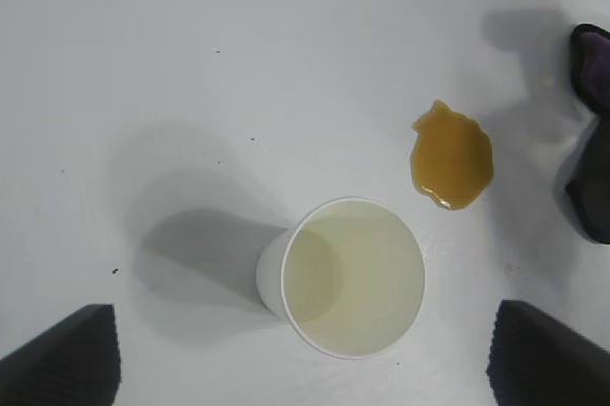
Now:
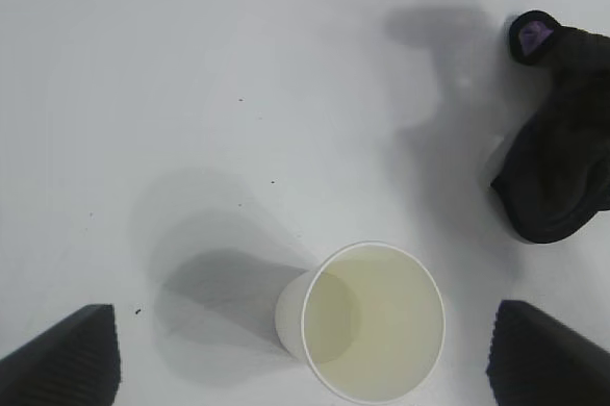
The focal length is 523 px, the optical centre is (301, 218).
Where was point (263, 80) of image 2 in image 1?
[241, 31]
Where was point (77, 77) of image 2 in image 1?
[43, 26]
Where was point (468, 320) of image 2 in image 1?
[450, 277]
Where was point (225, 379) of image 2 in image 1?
[206, 338]
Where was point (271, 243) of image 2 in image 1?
[251, 201]
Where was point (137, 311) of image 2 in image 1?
[114, 271]
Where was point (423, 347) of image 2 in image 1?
[404, 303]
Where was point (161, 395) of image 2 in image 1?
[141, 354]
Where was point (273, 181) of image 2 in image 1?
[252, 138]
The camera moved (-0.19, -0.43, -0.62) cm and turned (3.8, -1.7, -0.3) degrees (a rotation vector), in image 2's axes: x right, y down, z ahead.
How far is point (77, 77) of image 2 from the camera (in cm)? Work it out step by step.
Match in image 1: (43, 26)
Lens distortion: small
Corrected for the turn = (43, 26) rotated by (-3.8, 1.7, 0.3) degrees = (68, 66)
Disparity in y = 66 - 77 = -11 px
Pixels from centre = 66 - 218 = -152 px
Depth = (focal length × move down - pixels from centre × move ahead) / disparity = (523 × (-0.43) - (-152) × (-0.62)) / (-11) = (-224.89 - 94.24) / (-11) = -319.13 / (-11) = 29.0 cm
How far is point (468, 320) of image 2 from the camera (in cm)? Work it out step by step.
Match in image 1: (450, 277)
Lens distortion: small
Corrected for the turn = (450, 277) rotated by (-3.8, 1.7, 0.3) degrees = (468, 314)
Disparity in y = 314 - 320 = -6 px, too small to triangulate
Depth by eye ≈ 33.9 cm
